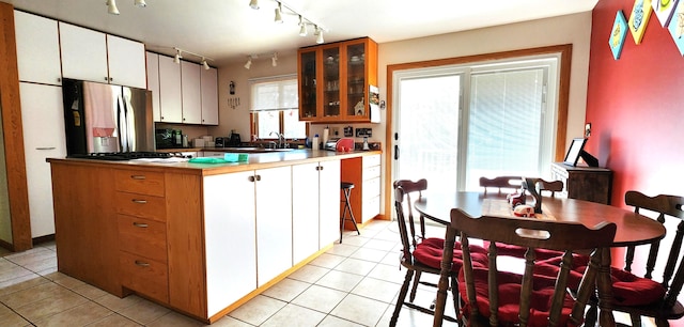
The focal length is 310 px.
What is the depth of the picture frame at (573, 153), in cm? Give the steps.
Edges: (580, 137), (569, 165)
True size ≈ 25.1 cm
Size in the image = √((580 − 569)² + (165 − 137)²) = 30 px
Distance = focal length × true size ÷ size in the image = 310 × 25.1 ÷ 30 = 259.4 cm
